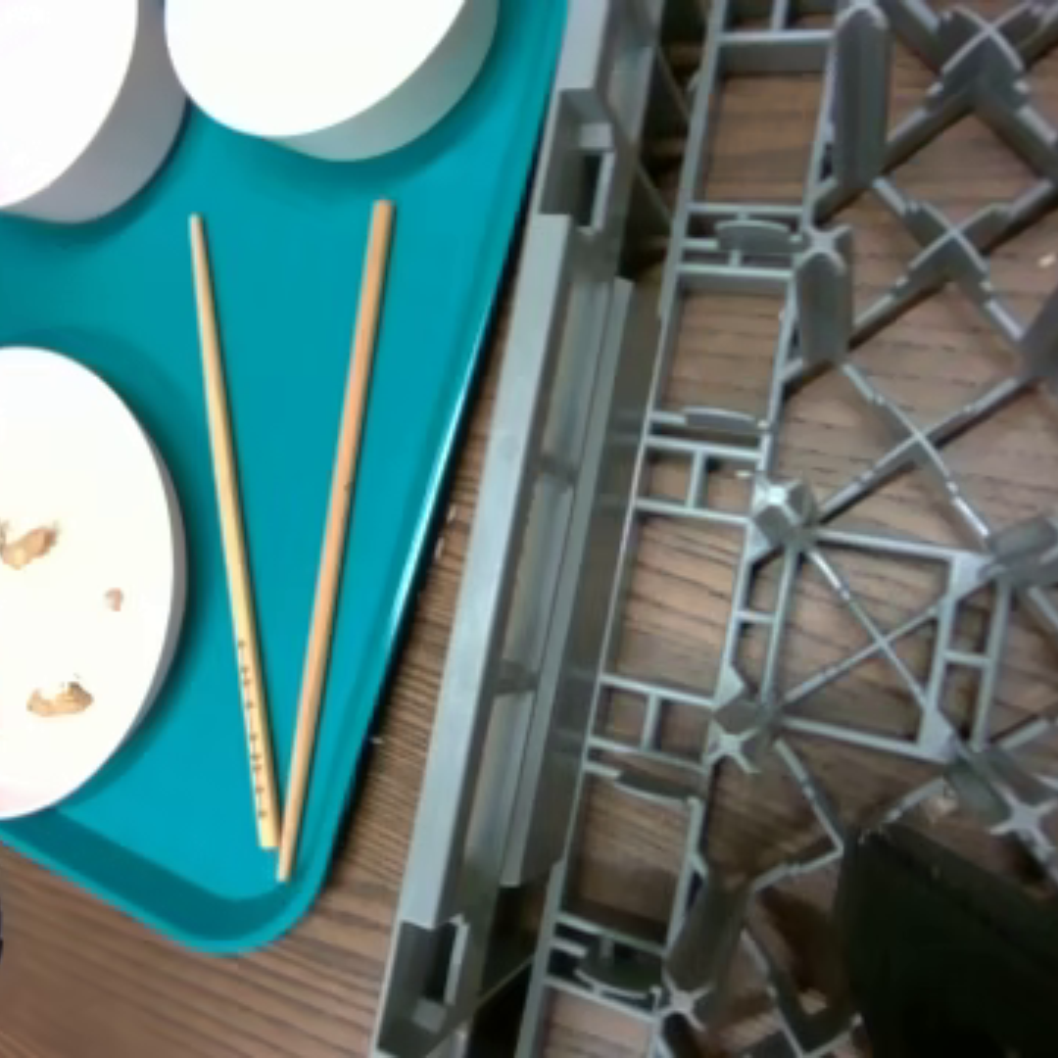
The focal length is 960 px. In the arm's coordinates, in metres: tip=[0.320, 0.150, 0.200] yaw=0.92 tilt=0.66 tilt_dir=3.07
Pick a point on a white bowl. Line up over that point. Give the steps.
White bowl: at (45, 83)
Where the gripper would land: (689, 715)
Gap right in the picture: about -0.239 m
Gap up in the picture: about 0.240 m
Picture right, in the arm's axes = (cos(yaw), sin(yaw)) = (cos(0.92), sin(0.92)) = (0.606, 0.796)
Picture up, in the arm's axes = (-sin(yaw), cos(yaw)) = (-0.796, 0.606)
Move = gap right * picture right + gap up * picture up = -0.239 * (0.606, 0.796) + 0.240 * (-0.796, 0.606) = (-0.336, -0.045) m
Target = tip + move = (0.320, 0.150) + (-0.336, -0.045) = (-0.016, 0.105) m
Length of the move = sqrt((-0.336)^2 + (-0.045)^2) = 0.339 m
Lined up before the move (within 0.02 m)? 0.339 >= 0.02, so no
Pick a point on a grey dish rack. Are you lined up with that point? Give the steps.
Grey dish rack: at (521, 921)
Where the gripper would land: (689, 715)
Gap right in the picture: about -0.049 m
Gap up in the picture: about -0.061 m
Picture right, in the arm's axes = (cos(yaw), sin(yaw)) = (cos(0.92), sin(0.92)) = (0.606, 0.796)
Picture up, in the arm's axes = (-sin(yaw), cos(yaw)) = (-0.796, 0.606)
Move = gap right * picture right + gap up * picture up = -0.049 * (0.606, 0.796) + (-0.061) * (-0.796, 0.606) = (0.019, -0.076) m
Target = tip + move = (0.320, 0.150) + (0.019, -0.076) = (0.339, 0.074) m
Length of the move = sqrt(0.019^2 + (-0.076)^2) = 0.078 m
Lined up (within 0.02 m)? 0.078 >= 0.02, so no
